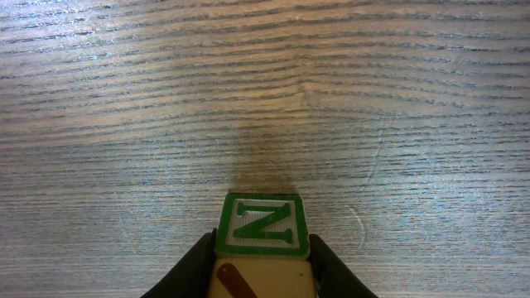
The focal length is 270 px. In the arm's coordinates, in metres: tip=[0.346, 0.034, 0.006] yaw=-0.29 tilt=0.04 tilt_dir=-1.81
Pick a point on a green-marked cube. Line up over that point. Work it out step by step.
Green-marked cube: pixel (262, 232)
Spot straight below the gripper: (261, 213)
Offset right in the picture ≈ 0.000 m
Offset up in the picture ≈ 0.011 m (measured in the arm's xy plane; from this camera angle, the point appears below the landing spot)
Picture right, in the arm's axes = (cos(yaw), sin(yaw)) = (cos(-0.29), sin(-0.29)) = (0.958, -0.286)
Picture up, in the arm's axes = (-sin(yaw), cos(yaw)) = (0.286, 0.958)
Move = offset right × picture right + offset up × picture up = 0.000 × (0.958, -0.286) + 0.011 × (0.286, 0.958) = (0.003, 0.011) m
Goal = tip + move = (0.346, 0.034) + (0.003, 0.011) = (0.349, 0.045) m
Distance to move = √(0.003² + 0.011²) = 0.011 m
Lined up before moving (within 0.02 m)? 0.011 < 0.02, so yes
